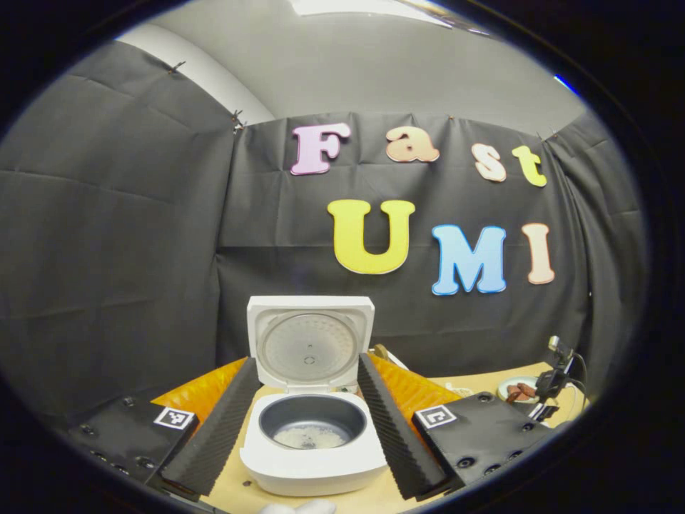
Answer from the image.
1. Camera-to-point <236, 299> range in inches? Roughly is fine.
Approximately 38in.
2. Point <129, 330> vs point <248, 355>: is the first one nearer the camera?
Yes.
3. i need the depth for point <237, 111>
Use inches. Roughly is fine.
Approximately 44in.
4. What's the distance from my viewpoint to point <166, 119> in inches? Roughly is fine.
Approximately 22in.
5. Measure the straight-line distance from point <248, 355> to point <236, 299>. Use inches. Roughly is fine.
Approximately 12in.
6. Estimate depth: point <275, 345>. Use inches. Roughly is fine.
Approximately 17in.
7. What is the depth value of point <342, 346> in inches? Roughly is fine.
Approximately 19in.
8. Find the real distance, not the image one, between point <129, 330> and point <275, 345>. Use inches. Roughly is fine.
Approximately 22in.
